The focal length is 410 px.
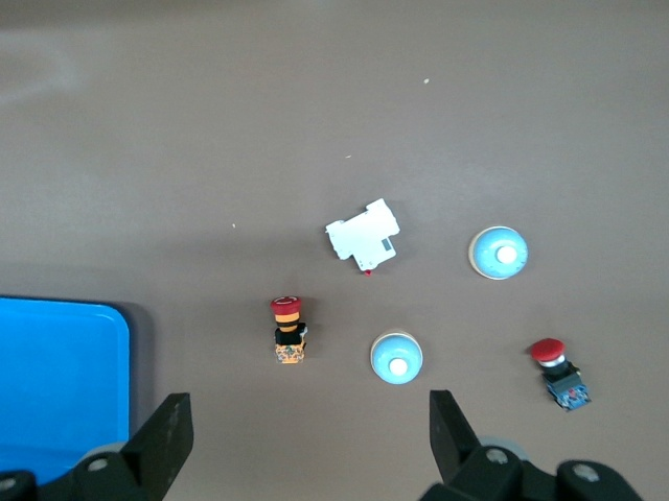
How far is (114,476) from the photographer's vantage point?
0.098 meters

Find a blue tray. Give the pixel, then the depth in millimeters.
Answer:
(63, 386), 547 millimeters

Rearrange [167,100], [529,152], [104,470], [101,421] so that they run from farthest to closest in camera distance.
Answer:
[101,421] > [167,100] > [529,152] > [104,470]

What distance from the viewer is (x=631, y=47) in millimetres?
459

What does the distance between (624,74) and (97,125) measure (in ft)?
2.114

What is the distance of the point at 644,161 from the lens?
46.7 centimetres

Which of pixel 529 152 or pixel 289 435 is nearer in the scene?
pixel 529 152

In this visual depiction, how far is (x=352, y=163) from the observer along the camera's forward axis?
49.6 centimetres

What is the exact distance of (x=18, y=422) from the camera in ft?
1.825

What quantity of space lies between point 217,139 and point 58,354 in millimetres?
364

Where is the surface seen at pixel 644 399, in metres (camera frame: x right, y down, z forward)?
(0.375, 0.180, 0.488)

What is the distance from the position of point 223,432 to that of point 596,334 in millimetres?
490

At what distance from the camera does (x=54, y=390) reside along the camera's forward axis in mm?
548

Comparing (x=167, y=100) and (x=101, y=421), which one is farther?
(x=101, y=421)

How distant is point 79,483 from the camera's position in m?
0.097

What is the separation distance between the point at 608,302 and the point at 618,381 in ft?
0.326

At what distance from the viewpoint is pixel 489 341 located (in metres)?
0.499

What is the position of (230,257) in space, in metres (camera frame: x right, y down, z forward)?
(-0.136, 0.007, 0.517)
